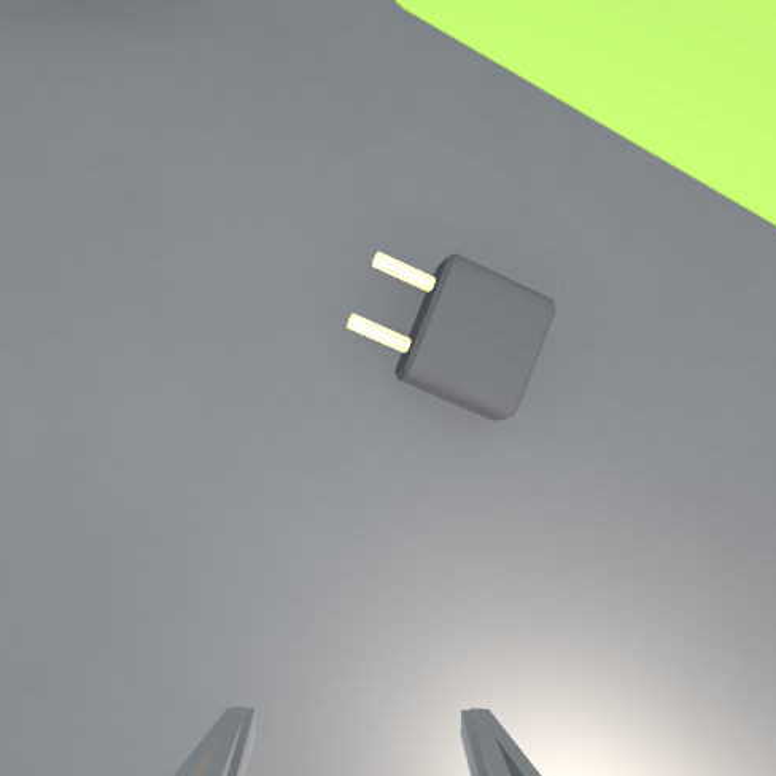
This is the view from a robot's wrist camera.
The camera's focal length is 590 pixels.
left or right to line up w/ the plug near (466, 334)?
Right, no doubt.

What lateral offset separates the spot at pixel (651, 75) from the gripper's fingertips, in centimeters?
9.3 cm to the right.

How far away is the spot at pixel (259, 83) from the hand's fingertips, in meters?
The spot at pixel (259, 83) is 0.170 m away.

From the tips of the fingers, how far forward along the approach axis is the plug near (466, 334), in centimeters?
6.9 cm or so.

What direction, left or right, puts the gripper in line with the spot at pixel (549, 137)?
The answer is right.

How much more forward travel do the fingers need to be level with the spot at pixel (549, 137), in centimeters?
Something like 10.5 cm.

